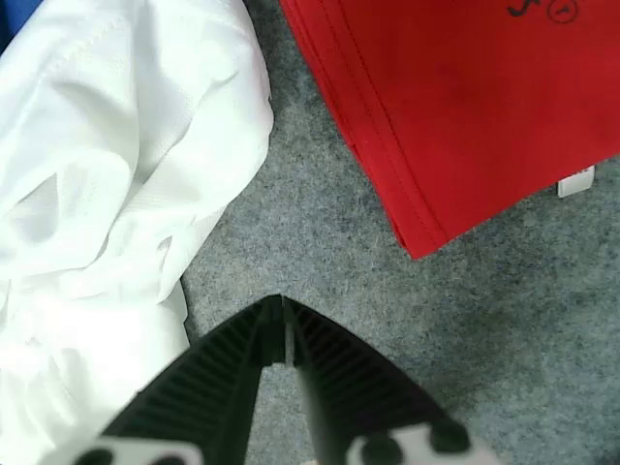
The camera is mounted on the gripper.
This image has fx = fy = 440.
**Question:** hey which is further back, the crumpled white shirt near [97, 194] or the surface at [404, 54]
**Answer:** It would be the surface at [404, 54].

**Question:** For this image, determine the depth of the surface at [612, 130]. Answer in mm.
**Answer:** 194 millimeters, roughly.

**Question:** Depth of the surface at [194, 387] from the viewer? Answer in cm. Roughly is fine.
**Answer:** Around 9 centimeters.

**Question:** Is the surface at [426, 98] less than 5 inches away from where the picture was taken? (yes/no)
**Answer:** No.

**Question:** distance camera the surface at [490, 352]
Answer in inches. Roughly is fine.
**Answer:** I'd say 9 inches.

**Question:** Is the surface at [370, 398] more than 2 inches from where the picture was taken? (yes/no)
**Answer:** Yes.

